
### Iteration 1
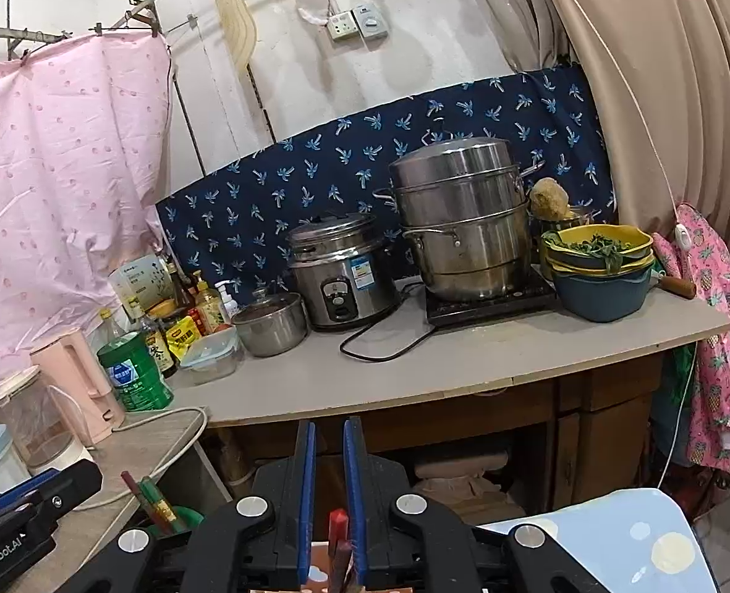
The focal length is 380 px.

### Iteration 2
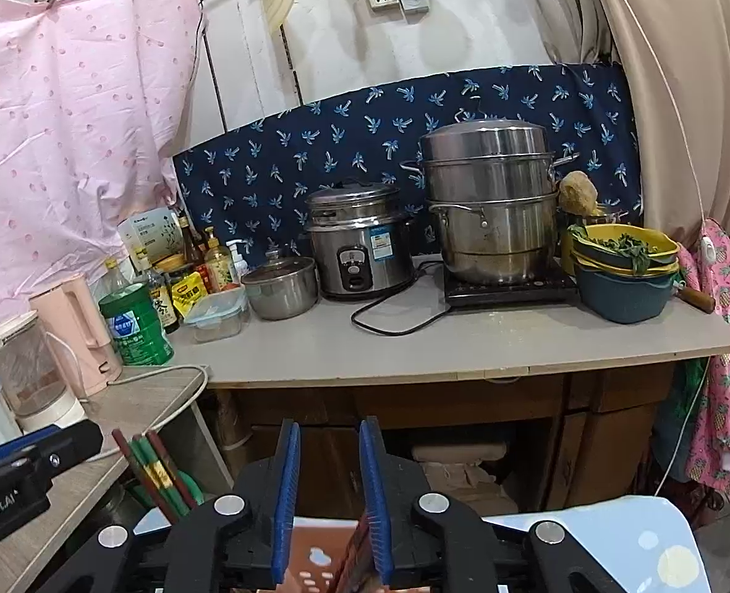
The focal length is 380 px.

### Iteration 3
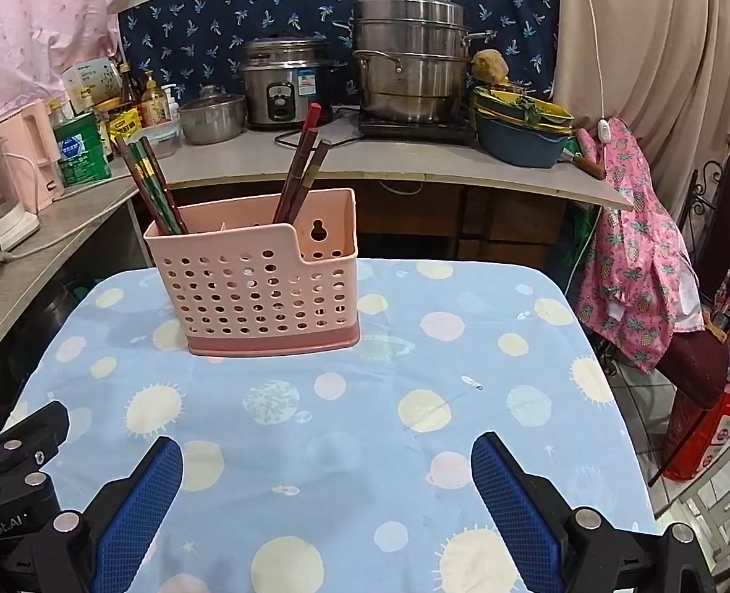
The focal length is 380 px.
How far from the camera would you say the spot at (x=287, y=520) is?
24.3 cm
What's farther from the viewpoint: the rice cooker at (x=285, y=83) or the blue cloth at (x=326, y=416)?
the rice cooker
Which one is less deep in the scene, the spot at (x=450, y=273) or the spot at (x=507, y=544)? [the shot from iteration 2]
the spot at (x=507, y=544)
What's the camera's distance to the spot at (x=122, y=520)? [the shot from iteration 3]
6.4 cm
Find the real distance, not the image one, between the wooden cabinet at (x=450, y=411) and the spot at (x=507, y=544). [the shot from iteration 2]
67.5 cm
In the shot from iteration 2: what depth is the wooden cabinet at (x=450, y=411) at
70.5 cm
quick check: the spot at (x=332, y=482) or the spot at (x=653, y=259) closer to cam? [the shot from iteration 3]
the spot at (x=332, y=482)
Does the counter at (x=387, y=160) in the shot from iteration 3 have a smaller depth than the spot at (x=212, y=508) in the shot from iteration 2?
nope
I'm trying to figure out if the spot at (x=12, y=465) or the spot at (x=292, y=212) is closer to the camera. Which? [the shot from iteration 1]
the spot at (x=12, y=465)
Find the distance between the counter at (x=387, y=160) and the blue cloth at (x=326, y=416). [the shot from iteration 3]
58.3 cm
